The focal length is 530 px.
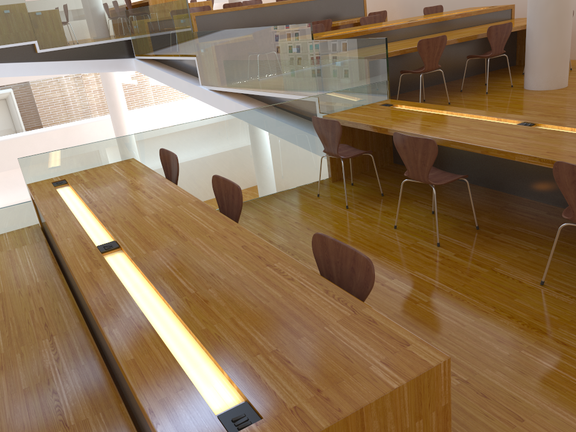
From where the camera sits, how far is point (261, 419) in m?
1.34

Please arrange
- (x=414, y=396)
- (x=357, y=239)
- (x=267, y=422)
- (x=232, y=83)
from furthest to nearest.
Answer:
(x=232, y=83) → (x=357, y=239) → (x=414, y=396) → (x=267, y=422)

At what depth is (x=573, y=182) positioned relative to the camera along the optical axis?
8.19ft

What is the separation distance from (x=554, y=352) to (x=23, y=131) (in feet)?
45.8

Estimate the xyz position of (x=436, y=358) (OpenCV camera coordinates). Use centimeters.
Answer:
(40, 39, 145)

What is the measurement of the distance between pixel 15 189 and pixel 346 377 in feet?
47.7

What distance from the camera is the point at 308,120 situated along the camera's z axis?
15.3 feet

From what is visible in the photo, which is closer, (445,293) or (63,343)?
(63,343)

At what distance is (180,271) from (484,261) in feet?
6.15

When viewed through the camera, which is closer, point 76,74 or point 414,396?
point 414,396

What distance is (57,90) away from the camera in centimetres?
1371

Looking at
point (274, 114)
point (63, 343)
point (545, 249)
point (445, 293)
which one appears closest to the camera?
point (63, 343)

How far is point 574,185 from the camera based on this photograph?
8.20 ft

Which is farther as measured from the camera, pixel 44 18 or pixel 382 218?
pixel 44 18

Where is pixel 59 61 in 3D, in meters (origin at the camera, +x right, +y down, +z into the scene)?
(-4.06, -2.75, 9.55)

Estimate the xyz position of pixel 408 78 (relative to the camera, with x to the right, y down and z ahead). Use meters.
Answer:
(1.44, -1.65, 6.39)

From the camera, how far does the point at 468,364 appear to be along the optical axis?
2316 millimetres

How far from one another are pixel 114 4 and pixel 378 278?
8.44 meters

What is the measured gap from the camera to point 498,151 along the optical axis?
313 centimetres

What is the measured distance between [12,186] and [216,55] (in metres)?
9.08

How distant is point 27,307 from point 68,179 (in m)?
1.25

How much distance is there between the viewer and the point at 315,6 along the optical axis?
8.72 metres

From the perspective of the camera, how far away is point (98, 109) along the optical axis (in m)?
14.3
